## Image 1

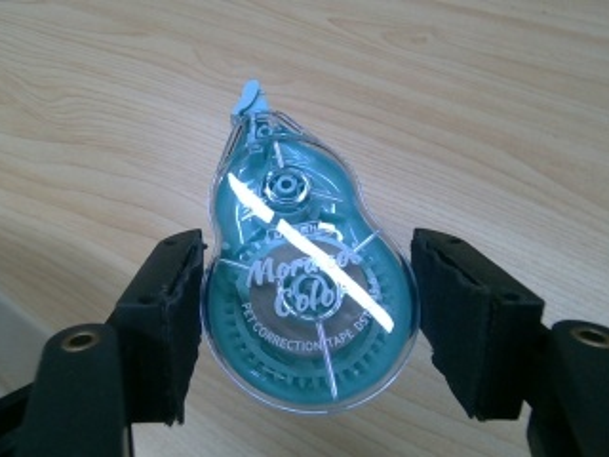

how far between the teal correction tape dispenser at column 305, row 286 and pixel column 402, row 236 13.2 cm
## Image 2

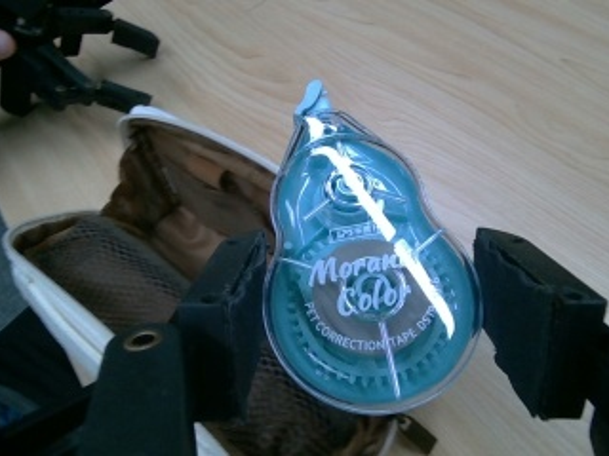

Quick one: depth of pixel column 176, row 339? 6.6 cm
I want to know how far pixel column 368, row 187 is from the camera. 8.6 cm
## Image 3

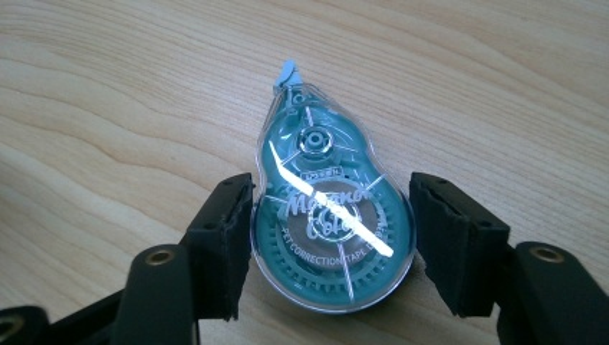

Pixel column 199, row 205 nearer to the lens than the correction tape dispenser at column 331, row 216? No
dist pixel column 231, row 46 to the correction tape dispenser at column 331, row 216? 11.3 cm
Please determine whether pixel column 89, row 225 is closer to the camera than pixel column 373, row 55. Yes
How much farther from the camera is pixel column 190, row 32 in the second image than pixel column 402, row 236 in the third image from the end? 23.5 cm
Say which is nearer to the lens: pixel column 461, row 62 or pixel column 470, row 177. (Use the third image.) Pixel column 470, row 177
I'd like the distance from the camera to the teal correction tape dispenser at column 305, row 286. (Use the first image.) 7.8 cm
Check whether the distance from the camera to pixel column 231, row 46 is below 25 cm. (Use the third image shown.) Yes
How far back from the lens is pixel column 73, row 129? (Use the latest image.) 14.0 cm
